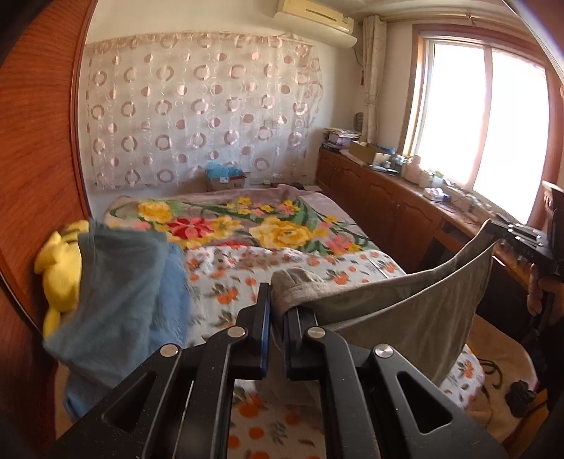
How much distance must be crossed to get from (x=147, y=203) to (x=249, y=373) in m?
1.272

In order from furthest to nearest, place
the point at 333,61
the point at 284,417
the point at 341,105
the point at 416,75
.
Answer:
1. the point at 341,105
2. the point at 333,61
3. the point at 416,75
4. the point at 284,417

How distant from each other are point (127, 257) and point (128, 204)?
42.76 inches

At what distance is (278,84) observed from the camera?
1.678m

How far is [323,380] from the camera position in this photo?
0.061 metres

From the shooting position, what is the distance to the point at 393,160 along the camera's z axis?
169.0cm

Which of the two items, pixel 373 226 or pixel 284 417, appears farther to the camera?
pixel 373 226

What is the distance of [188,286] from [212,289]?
1.85 inches

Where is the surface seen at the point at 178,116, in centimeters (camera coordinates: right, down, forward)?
(-84.4, -103.7, 153.0)

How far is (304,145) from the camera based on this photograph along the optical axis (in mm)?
2126

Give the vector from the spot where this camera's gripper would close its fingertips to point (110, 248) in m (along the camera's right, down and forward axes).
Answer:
(-0.224, -0.020, 0.102)

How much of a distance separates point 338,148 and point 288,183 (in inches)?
26.09

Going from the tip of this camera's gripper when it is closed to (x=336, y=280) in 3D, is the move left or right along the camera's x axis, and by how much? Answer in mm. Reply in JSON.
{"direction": "right", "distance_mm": 132}

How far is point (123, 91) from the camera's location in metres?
1.178

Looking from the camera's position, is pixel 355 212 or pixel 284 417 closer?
pixel 284 417

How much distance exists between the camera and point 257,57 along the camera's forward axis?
1458 mm

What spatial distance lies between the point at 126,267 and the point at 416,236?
1645 mm

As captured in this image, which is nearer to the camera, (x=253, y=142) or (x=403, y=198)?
(x=403, y=198)

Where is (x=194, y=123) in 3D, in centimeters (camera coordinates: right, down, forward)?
(-71.7, -99.4, 162.9)

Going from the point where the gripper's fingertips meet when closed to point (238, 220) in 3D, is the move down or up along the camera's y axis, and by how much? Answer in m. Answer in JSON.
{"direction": "up", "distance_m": 0.118}

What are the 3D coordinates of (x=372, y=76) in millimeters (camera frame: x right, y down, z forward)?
(937, -1567, 1551)

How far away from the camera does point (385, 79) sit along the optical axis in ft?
5.110

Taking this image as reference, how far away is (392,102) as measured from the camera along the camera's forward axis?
1.613m

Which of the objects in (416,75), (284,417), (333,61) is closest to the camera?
(284,417)

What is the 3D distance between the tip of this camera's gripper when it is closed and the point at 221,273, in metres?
0.323

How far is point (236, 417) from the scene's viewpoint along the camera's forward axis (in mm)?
206

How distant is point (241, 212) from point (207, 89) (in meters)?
1.243
